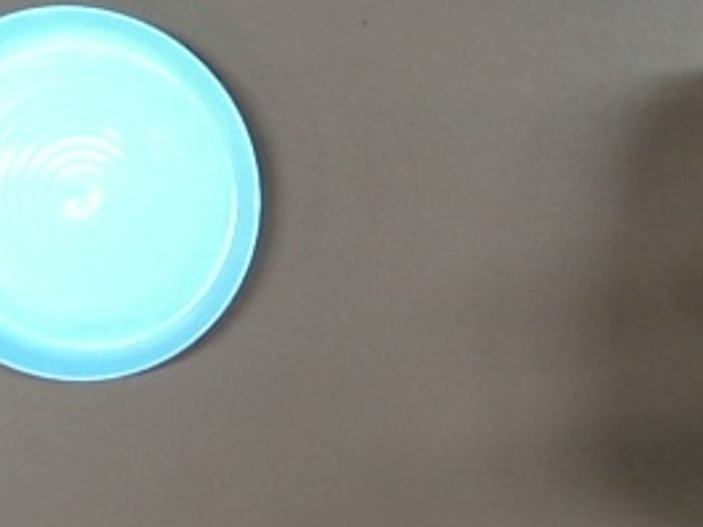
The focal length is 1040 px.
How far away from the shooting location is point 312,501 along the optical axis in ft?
1.841

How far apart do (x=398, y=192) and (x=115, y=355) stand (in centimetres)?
17.1

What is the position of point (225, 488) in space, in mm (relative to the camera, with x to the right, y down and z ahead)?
(-70, 124, 559)

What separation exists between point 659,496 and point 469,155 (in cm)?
21.9

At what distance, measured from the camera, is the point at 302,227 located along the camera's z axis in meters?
0.553

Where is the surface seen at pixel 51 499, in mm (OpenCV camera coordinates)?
(-163, 129, 556)

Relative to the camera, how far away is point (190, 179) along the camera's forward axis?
54.2 cm

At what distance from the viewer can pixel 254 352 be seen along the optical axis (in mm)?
556

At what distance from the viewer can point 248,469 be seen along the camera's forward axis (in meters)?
0.559

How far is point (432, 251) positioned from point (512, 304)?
52 millimetres

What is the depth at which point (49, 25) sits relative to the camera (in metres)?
0.530

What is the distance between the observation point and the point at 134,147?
1.775 ft

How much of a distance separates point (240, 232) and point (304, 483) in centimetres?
14.1

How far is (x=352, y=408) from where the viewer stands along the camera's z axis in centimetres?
55.9

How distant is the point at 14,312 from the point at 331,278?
0.166 metres

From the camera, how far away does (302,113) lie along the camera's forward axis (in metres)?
0.550

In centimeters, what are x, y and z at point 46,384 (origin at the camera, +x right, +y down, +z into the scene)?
(-16.3, 6.5, 55.3)

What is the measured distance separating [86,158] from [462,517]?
278 mm
